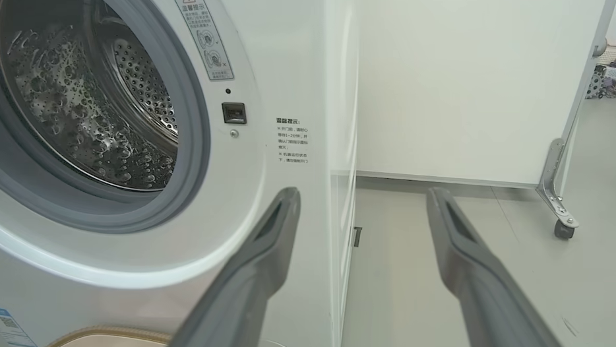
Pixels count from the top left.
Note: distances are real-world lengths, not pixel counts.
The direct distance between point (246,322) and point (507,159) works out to 94 cm.
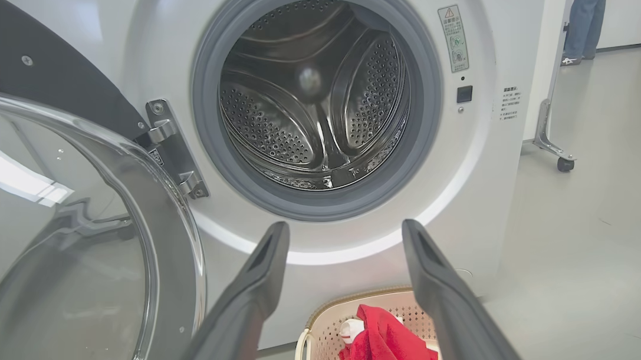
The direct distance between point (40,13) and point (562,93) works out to 212 cm.
